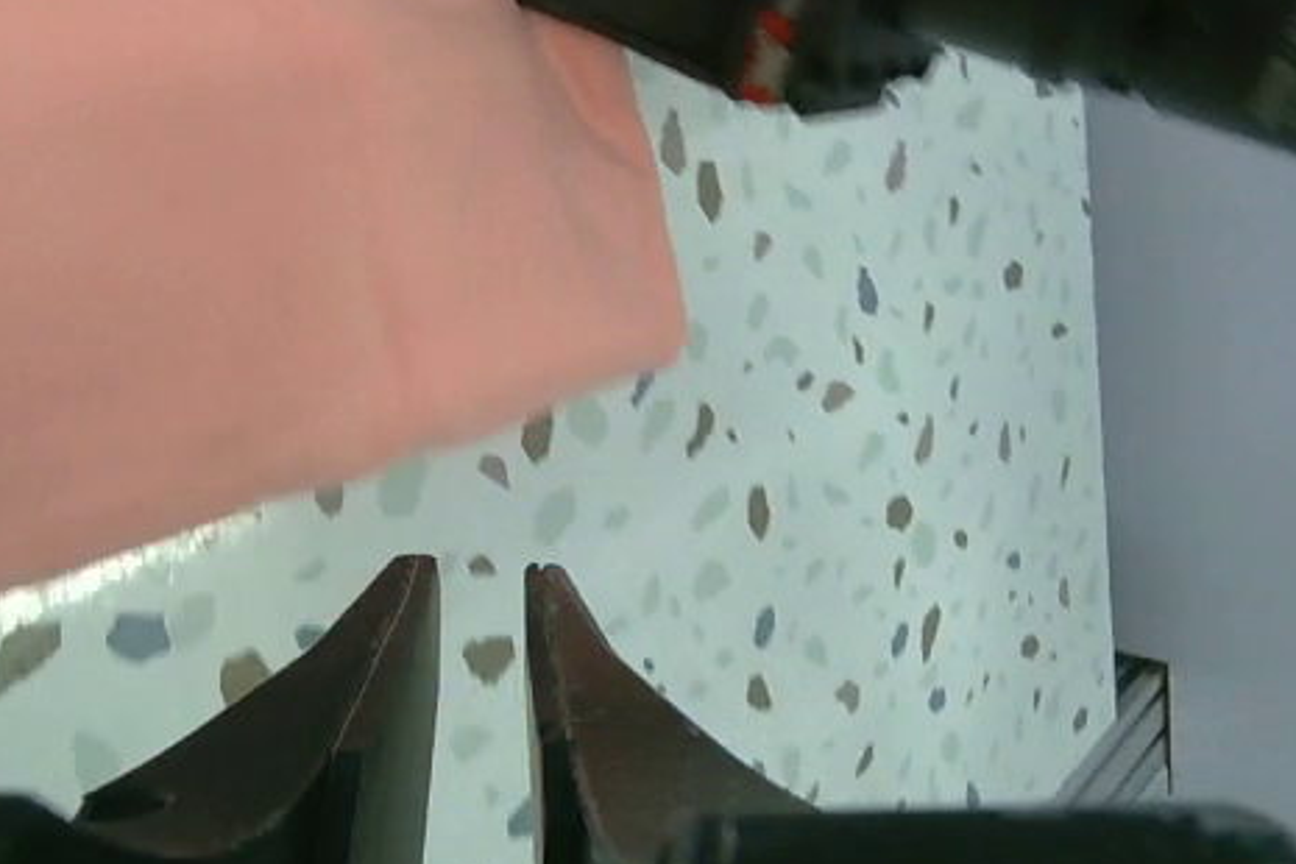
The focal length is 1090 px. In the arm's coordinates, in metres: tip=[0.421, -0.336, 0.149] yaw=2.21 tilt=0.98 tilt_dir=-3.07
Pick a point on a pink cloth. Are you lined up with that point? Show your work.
Pink cloth: at (126, 174)
Spot straight below the gripper: (140, 473)
Error right in the picture: about -0.005 m
Error up in the picture: about 0.066 m
Picture right, in the arm's axes = (cos(yaw), sin(yaw)) = (cos(2.21), sin(2.21)) = (-0.597, 0.803)
Picture up, in the arm's axes = (-sin(yaw), cos(yaw)) = (-0.803, -0.597)
Move = error right * picture right + error up * picture up = -0.005 * (-0.597, 0.803) + 0.066 * (-0.803, -0.597) = (-0.050, -0.043) m
Target = tip + move = (0.421, -0.336) + (-0.050, -0.043) = (0.371, -0.379) m
Length of the move = sqrt((-0.050)^2 + (-0.043)^2) = 0.066 m
Lined up (within 0.02 m)? 0.066 >= 0.02, so no
